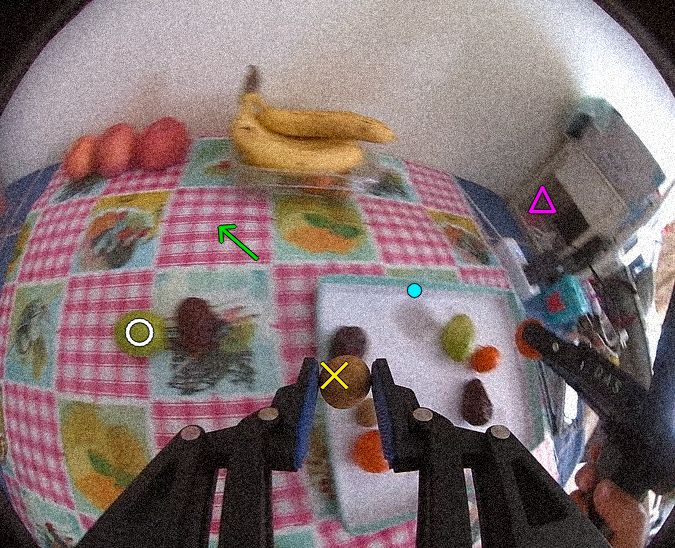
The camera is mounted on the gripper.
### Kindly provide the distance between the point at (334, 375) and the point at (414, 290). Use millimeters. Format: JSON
{"value_mm": 192}

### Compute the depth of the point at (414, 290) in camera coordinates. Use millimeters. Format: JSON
{"value_mm": 280}

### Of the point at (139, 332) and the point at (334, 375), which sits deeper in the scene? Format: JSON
{"value": "point at (139, 332)"}

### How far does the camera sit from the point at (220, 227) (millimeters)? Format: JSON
{"value_mm": 246}

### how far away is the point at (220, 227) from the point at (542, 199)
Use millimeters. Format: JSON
{"value_mm": 862}

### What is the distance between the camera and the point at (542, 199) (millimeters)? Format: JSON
{"value_mm": 586}

